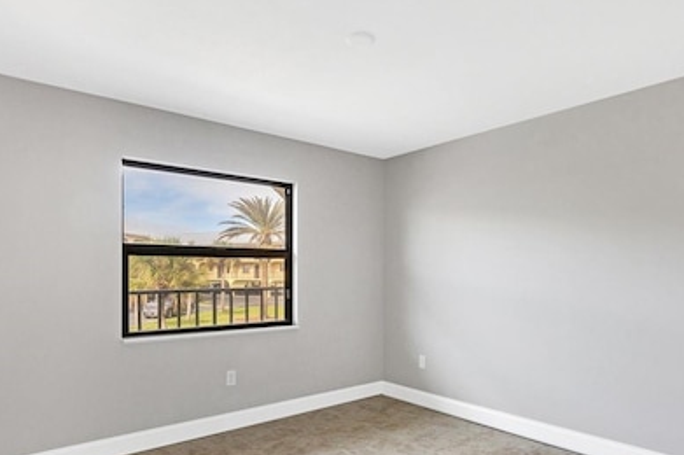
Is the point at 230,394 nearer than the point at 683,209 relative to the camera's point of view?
No

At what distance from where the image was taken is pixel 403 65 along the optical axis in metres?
2.78

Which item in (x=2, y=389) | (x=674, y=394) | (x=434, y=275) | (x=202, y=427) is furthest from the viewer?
(x=434, y=275)

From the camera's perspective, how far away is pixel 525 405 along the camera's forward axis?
332cm

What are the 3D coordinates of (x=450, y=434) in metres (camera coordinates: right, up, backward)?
(0.83, -1.58, -3.41)

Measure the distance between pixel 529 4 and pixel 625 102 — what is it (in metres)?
1.32

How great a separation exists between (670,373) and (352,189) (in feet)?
10.0

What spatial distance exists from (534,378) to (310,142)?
8.97 feet

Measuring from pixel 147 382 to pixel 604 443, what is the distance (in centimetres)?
314

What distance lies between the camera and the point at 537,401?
3242 mm

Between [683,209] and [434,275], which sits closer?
[683,209]

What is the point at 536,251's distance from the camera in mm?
3401

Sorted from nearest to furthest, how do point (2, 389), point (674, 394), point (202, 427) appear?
point (674, 394)
point (2, 389)
point (202, 427)

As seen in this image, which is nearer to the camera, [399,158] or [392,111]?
[392,111]

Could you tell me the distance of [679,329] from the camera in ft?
8.35

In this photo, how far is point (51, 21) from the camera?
2.54 m

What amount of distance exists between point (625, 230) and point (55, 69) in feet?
11.6

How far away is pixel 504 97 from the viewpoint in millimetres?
3157

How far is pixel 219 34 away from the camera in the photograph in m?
2.56

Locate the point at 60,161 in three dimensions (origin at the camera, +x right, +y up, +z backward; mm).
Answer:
(-1707, 378, -3306)

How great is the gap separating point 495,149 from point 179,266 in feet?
8.57

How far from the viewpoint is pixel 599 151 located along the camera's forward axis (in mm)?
3069

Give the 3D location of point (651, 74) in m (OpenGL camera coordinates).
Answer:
(1.81, 0.89, -2.67)
